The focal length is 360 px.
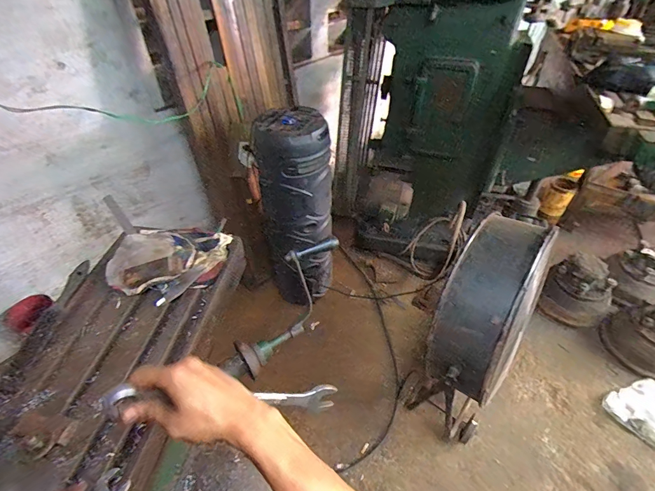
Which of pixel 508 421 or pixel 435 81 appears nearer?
pixel 508 421

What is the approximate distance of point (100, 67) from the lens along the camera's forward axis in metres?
1.48

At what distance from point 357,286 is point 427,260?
42.0 cm

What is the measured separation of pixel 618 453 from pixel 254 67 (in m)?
2.05

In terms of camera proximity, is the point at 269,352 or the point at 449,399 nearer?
the point at 269,352

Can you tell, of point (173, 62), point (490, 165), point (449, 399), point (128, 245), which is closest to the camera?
point (128, 245)

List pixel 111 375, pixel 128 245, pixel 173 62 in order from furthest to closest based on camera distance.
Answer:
pixel 173 62 > pixel 128 245 > pixel 111 375

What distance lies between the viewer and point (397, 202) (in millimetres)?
1759

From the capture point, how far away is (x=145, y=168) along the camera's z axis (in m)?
1.56

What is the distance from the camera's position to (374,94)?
188.3 centimetres

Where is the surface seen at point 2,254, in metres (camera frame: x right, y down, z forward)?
(-1.190, 0.034, 1.334)

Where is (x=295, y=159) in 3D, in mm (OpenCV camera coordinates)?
(-112, -299, 1275)

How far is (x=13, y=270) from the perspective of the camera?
1.38m

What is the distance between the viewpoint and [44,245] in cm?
142.0

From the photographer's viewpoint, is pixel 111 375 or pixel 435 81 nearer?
pixel 111 375

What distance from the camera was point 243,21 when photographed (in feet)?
4.75

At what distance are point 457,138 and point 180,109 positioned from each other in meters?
1.21

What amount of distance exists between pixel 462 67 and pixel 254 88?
0.88m

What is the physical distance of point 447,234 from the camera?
1.97 m

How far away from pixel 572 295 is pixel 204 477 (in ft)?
5.38

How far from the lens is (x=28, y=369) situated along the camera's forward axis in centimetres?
56.0

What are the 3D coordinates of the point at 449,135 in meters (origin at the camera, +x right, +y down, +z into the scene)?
(0.569, -0.510, 1.696)

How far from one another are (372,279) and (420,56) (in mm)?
1079
